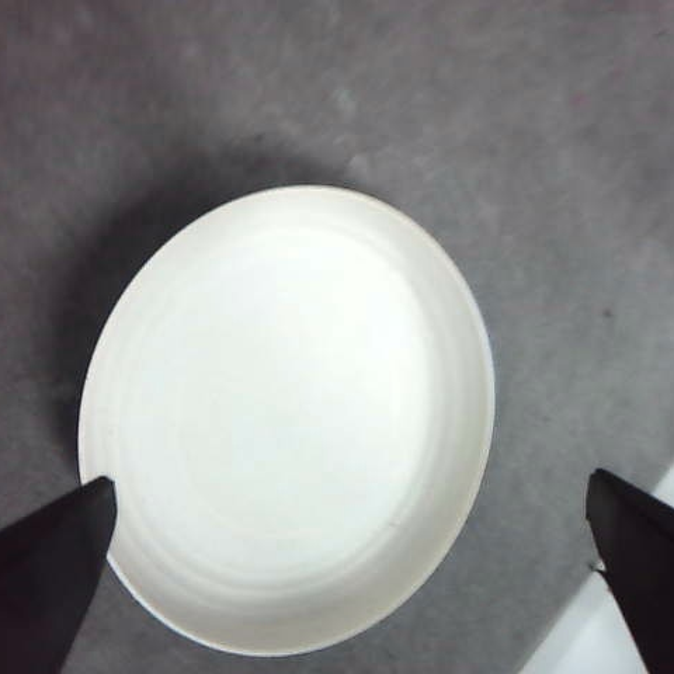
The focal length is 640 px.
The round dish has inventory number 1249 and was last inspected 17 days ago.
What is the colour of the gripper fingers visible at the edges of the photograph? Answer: The gripper fingers are black.
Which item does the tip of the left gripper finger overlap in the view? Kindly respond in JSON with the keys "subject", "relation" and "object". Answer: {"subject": "left gripper finger", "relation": "overlaps the edge of", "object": "round shallow dish"}
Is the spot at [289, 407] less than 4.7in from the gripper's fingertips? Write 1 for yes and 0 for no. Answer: 0
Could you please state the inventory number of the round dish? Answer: The inventory number of the round dish is 1249.
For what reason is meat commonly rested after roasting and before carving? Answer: Meat is rested after roasting so that it retains more of its juices when it is carved.
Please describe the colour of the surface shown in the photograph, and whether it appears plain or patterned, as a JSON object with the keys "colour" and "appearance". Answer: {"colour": "grey", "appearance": "plain"}
